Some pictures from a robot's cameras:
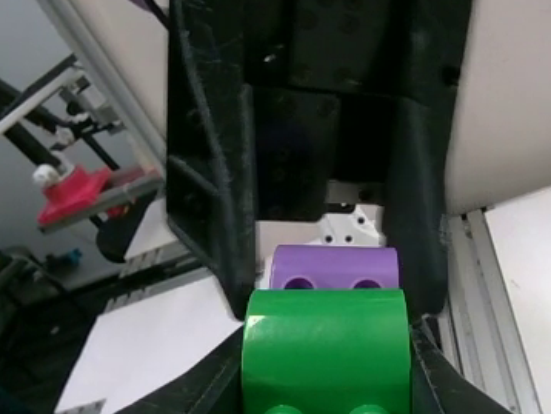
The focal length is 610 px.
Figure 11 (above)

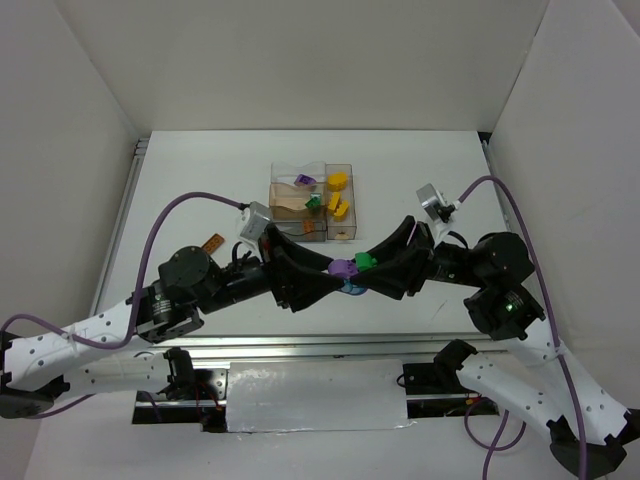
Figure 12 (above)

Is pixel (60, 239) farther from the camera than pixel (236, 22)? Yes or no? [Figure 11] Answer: yes
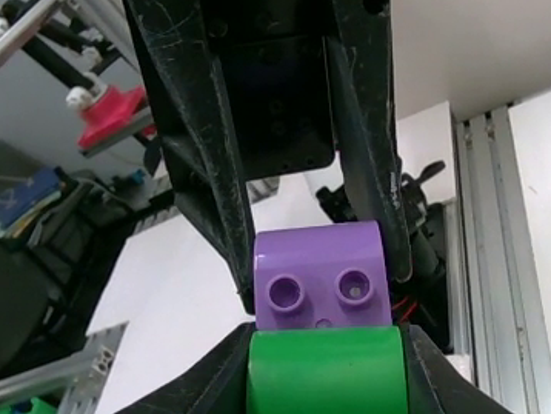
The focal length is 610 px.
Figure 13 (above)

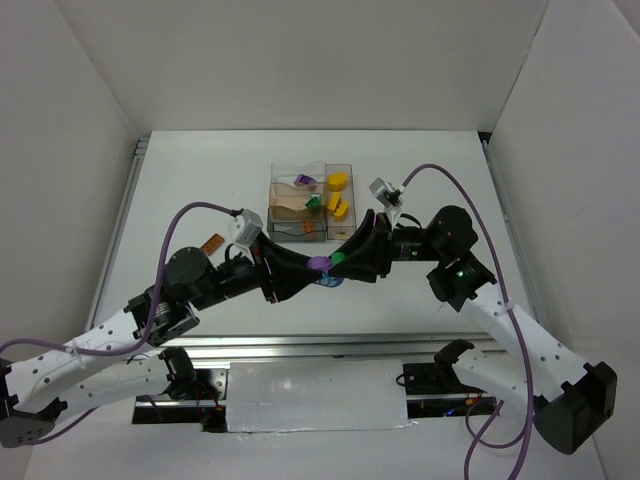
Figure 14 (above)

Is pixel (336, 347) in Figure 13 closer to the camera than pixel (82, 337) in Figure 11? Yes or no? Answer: yes
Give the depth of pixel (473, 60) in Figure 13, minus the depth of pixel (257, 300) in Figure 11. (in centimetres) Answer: 62.2 centimetres
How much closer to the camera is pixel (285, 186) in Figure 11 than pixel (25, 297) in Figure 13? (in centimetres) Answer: 187.2 centimetres
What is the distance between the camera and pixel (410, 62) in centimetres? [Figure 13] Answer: 76.5 centimetres
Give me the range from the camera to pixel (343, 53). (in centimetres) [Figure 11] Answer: 20.9 centimetres
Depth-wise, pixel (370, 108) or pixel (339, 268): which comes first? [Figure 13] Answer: pixel (339, 268)
